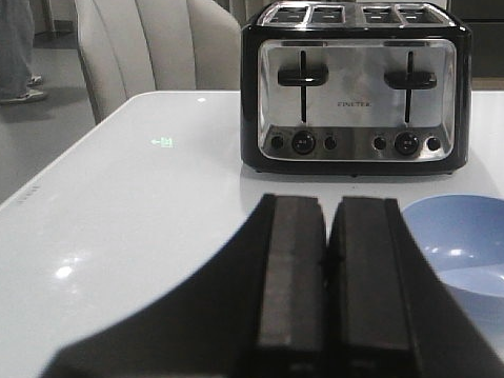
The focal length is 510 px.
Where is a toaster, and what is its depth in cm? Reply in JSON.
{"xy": [356, 87], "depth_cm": 56.3}
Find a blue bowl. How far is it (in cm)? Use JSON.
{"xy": [491, 259], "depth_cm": 43.0}
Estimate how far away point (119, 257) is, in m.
0.456
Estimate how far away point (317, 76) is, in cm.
55.0
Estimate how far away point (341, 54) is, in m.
0.551
